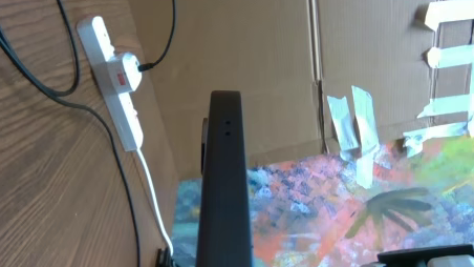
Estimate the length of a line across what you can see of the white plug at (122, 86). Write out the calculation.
Real size ≈ 19.8 cm
Endpoints: (96, 17), (142, 138)
Size in the image = √((142 − 96)² + (138 − 17)²) = 129 px
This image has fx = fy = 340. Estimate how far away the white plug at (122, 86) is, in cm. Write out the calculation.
Distance from the camera = focal length × real size / size in the image = 340 × 19.8 / 129 = 52.2 cm
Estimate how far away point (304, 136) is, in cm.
99.6
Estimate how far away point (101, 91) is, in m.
0.506
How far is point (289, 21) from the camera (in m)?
0.854
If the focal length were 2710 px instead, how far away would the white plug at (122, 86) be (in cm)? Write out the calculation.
Distance from the camera = focal length × real size / size in the image = 2710 × 19.8 / 129 = 416.0 cm
